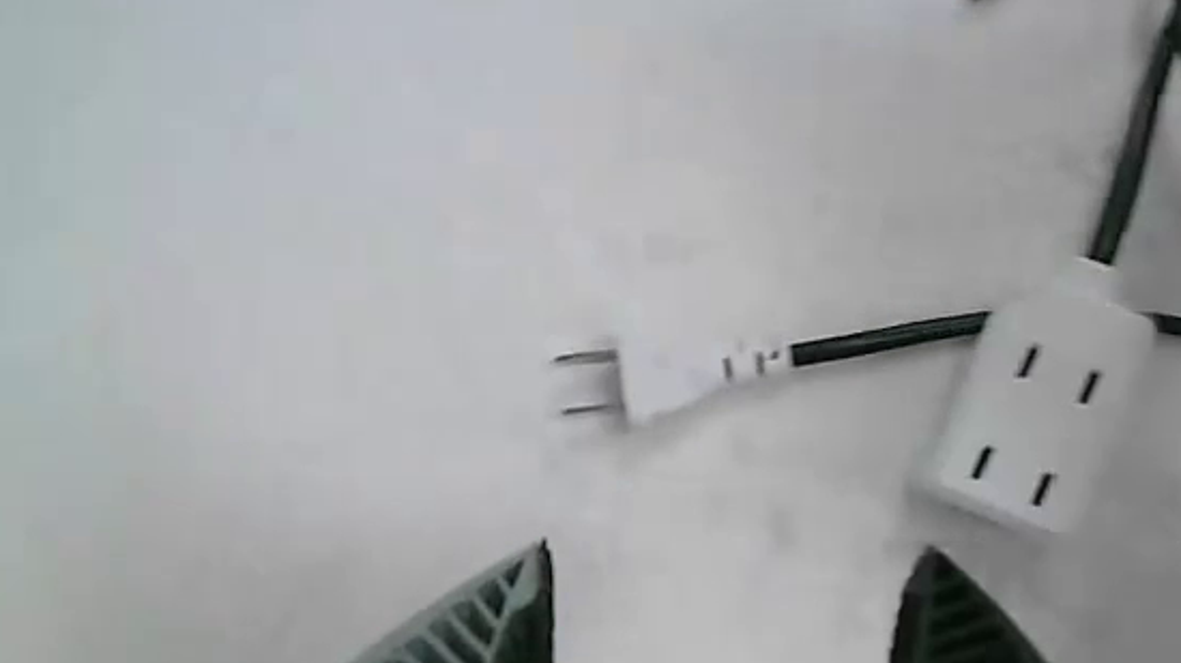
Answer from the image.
(1) how long is the white plug @ x=1021, y=455 actually, not in the image
Give it in mm. Digits only.
Solution: 60
(2) For this image, determine the depth of the white plug @ x=1021, y=455. Give it in mm. Digits only.
Solution: 209
